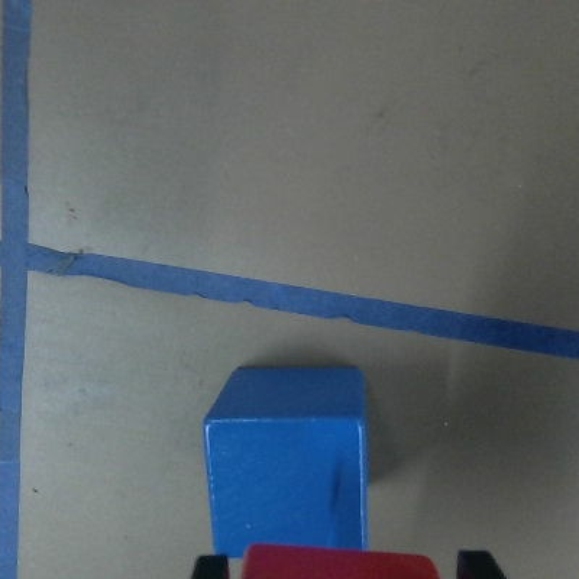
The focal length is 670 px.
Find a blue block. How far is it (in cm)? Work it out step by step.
Location: (287, 426)
Edge pixels: (207, 463), (366, 457)
Size in pixels = √((366 − 207)² + (463 − 457)²) = 159 px
True size ≈ 4.9 cm
Depth = focal length × true size / size in pixels = 670 × 4.9 / 159 = 20.6 cm
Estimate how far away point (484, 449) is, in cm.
24.9
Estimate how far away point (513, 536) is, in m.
0.26
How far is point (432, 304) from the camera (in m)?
0.24
